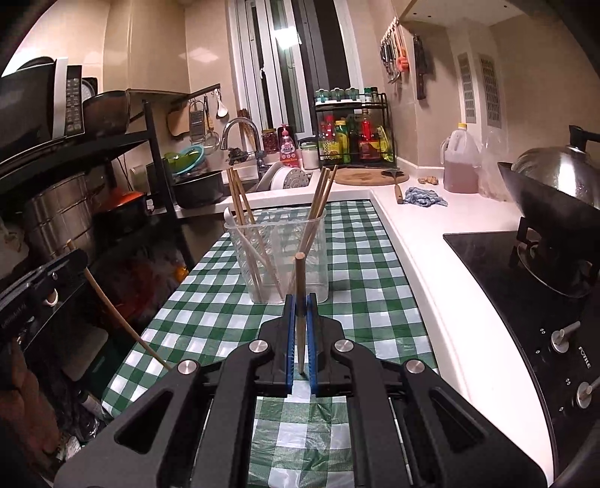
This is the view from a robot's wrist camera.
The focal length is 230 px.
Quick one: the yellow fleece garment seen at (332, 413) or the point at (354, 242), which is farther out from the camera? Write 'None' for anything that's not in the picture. None
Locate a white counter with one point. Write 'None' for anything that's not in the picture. (439, 242)
